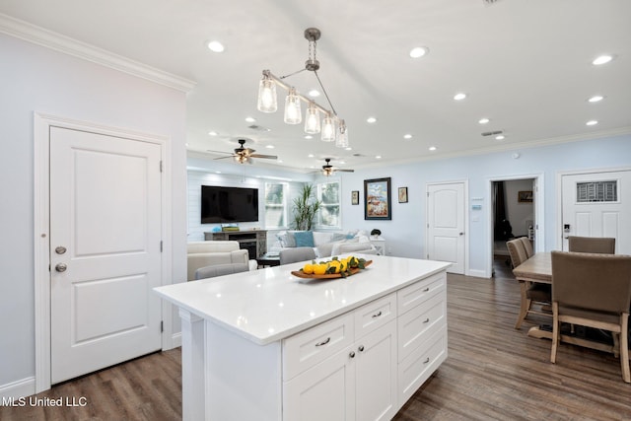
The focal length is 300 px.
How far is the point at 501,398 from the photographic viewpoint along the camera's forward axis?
2.12 meters

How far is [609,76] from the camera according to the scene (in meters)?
2.89

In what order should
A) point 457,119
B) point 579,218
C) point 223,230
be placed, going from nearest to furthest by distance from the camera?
point 457,119
point 579,218
point 223,230

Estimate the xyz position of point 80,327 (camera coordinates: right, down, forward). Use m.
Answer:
(-1.90, 0.95, 2.39)

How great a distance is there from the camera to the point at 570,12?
1965 mm

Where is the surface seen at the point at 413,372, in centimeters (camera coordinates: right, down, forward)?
(68, 111, 204)

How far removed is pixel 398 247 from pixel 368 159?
2337 millimetres

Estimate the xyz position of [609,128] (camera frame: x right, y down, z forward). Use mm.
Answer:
(4617, -1284, 4641)

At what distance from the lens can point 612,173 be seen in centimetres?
476

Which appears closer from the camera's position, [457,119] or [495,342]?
[495,342]

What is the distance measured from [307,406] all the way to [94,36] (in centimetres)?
289

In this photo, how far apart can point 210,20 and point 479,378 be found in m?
3.38

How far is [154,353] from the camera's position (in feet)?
9.17

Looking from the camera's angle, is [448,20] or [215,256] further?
[215,256]

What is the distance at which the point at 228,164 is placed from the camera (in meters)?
7.16

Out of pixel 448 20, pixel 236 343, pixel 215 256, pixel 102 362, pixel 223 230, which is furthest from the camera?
pixel 223 230

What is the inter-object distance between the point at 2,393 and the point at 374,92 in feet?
13.1

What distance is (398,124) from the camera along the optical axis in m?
4.46

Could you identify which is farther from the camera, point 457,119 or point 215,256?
point 457,119

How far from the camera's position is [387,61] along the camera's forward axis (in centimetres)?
260

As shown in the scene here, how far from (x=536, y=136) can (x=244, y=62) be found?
5.10 meters

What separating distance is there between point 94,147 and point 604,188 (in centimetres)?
700

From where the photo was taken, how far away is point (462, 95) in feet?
11.0
